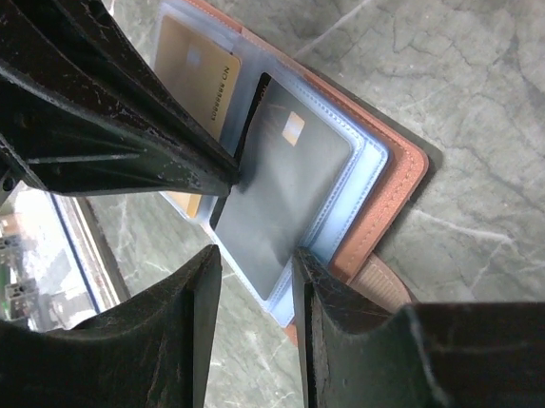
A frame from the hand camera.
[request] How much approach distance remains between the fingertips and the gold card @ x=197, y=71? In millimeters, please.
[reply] 71 mm
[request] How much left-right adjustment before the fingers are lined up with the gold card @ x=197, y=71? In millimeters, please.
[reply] 30 mm to the left
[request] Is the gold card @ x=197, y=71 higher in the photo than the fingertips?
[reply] yes
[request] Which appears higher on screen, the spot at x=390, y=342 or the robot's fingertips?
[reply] the robot's fingertips
